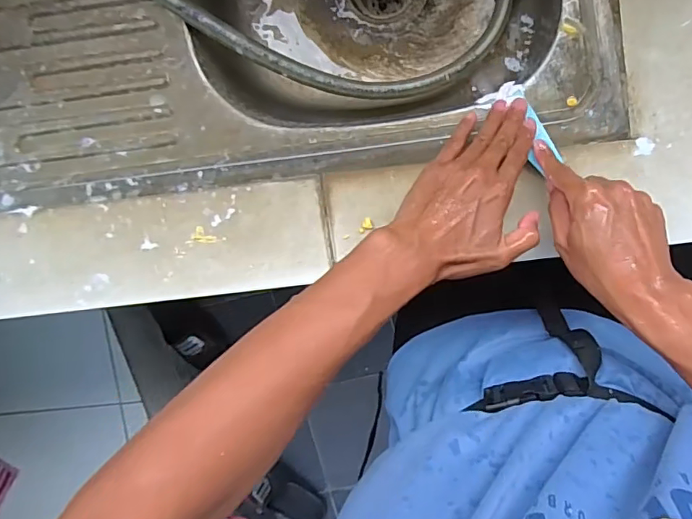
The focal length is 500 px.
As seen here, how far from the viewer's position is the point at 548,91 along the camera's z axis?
426 millimetres

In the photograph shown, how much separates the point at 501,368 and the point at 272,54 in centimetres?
36.0

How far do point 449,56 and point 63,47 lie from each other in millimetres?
383

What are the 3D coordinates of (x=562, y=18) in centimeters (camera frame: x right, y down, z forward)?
(19.9, -22.1, 41.0)

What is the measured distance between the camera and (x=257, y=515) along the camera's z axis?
1.620 m

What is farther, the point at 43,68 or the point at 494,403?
the point at 43,68

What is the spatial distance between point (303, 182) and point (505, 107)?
0.203 metres

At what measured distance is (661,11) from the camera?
37.8cm

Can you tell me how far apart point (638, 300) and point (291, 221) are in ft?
1.030

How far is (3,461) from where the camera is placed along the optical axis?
1.642m

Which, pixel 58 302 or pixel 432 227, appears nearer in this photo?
pixel 432 227

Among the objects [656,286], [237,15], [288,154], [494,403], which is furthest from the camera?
[237,15]

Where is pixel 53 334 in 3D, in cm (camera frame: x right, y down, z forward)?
(-85.5, 20.5, 178.3)

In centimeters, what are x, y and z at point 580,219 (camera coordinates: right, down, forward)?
(17.8, -2.9, 35.4)

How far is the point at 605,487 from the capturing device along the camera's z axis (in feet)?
0.933

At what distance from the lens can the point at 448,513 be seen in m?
0.301

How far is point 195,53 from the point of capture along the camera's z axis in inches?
19.52

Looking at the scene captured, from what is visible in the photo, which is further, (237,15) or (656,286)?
(237,15)

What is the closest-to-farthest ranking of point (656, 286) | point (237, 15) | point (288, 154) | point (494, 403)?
1. point (656, 286)
2. point (494, 403)
3. point (288, 154)
4. point (237, 15)

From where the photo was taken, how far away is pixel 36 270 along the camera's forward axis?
22.51 inches

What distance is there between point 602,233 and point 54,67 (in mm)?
526

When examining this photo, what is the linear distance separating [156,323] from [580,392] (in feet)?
4.340

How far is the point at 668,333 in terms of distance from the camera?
323mm
